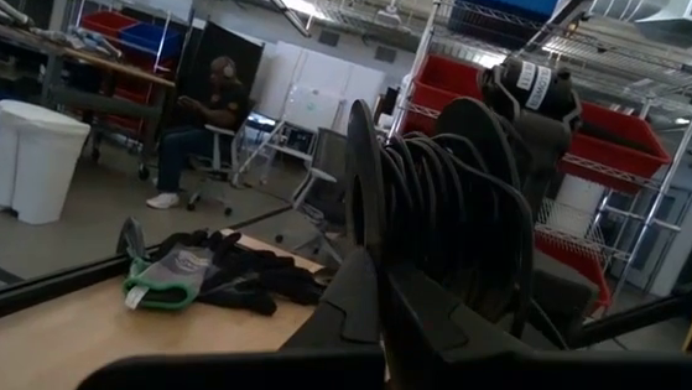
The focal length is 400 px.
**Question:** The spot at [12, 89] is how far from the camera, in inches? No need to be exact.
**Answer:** Its depth is about 124 inches.

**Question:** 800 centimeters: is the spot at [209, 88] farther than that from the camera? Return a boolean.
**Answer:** False

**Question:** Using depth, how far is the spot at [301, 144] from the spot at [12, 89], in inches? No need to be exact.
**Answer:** I'd say 105 inches.

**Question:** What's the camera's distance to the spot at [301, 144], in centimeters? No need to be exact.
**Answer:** About 477 centimeters from the camera.

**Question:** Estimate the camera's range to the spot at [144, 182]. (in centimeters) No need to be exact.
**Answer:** 383 centimeters, roughly.

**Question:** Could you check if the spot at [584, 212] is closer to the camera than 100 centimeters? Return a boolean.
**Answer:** False

